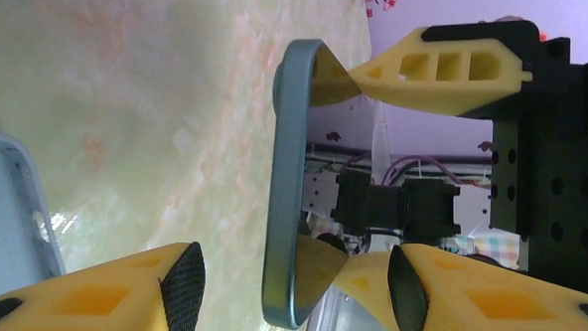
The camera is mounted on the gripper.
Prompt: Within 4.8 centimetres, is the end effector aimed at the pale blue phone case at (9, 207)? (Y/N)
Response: N.

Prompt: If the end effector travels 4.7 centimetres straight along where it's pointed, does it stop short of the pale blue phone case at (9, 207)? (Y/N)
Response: N.

